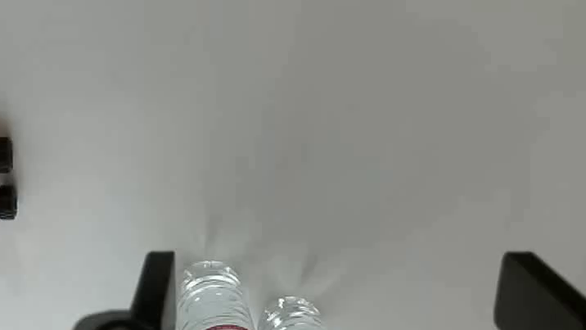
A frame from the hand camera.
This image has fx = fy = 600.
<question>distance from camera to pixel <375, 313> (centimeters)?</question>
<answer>Around 61.7 centimeters</answer>
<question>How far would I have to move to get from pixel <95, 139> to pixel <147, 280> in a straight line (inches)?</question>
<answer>Around 14.1 inches</answer>
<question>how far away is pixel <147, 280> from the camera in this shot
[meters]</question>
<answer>Around 0.134 meters</answer>
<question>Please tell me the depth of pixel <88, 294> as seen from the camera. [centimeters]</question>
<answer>Around 52.2 centimeters</answer>
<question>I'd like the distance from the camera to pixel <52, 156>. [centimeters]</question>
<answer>Around 46.3 centimeters</answer>
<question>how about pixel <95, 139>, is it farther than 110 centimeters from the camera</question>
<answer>No</answer>
